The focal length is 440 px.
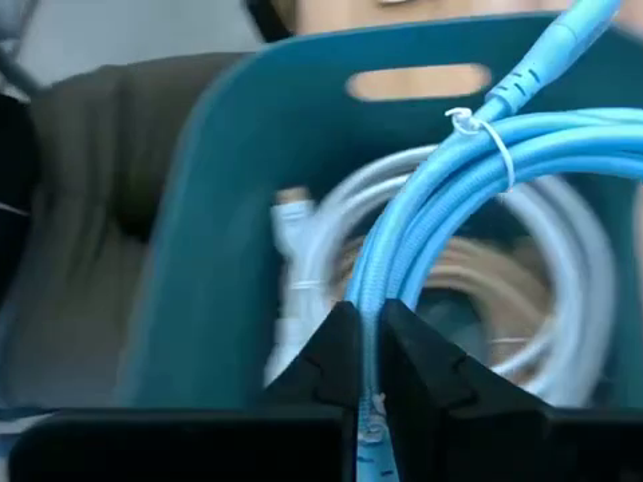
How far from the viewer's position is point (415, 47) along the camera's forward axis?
18.5cm

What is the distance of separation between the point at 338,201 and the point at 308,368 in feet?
0.524

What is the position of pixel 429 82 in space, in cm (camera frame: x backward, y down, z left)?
(-30.7, -11.3, -7.6)

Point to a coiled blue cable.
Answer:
[521,147]

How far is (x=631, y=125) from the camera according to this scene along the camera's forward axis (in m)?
0.101

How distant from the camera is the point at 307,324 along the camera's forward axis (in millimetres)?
217

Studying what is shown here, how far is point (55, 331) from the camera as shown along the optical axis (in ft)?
1.251

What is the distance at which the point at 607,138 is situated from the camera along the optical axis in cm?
10.1

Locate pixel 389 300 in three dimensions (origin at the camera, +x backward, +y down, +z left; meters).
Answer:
(-0.102, 0.014, -0.016)

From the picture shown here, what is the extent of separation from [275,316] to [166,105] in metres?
0.294

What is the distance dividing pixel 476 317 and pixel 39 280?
38.0 cm

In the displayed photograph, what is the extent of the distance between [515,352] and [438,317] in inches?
1.69

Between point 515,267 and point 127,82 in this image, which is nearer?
point 515,267

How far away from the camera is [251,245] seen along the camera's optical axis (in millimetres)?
230

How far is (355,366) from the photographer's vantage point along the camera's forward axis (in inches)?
2.77

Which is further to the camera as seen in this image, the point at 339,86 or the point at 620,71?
the point at 339,86

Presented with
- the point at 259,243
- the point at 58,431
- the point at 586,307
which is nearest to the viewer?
the point at 58,431

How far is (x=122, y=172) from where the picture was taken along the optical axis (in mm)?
435
